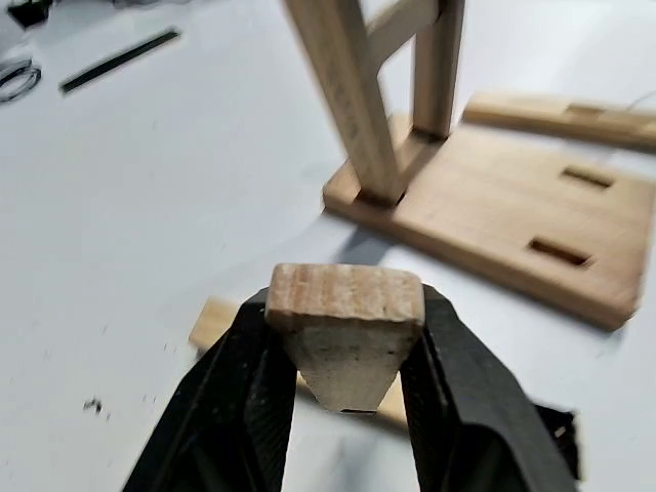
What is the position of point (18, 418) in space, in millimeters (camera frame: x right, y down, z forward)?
(-210, 100, 200)

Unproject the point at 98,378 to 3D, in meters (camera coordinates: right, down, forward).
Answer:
(-0.162, 0.076, 0.211)

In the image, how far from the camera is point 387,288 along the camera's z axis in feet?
0.216

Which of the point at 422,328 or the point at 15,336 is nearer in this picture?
the point at 422,328

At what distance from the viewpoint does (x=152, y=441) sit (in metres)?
0.056

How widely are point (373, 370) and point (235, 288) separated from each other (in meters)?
0.177

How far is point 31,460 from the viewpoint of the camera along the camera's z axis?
0.185m

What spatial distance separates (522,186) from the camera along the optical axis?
0.792ft

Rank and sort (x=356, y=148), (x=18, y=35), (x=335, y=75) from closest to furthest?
(x=335, y=75), (x=356, y=148), (x=18, y=35)

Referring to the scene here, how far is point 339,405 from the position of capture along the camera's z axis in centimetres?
12.4

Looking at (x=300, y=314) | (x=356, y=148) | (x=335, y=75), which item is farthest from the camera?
(x=356, y=148)

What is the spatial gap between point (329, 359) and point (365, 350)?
11 mm

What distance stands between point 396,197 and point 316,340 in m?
0.185

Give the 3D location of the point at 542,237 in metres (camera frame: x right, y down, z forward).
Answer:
(0.138, -0.020, 0.210)

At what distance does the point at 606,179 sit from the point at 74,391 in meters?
0.412

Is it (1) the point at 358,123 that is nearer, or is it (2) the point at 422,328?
(2) the point at 422,328

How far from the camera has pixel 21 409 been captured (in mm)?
203

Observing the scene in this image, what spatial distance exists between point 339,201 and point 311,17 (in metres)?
0.125

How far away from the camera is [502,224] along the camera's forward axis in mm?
220

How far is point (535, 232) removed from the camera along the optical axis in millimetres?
214

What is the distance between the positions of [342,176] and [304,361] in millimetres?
204

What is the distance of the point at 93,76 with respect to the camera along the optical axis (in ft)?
1.531
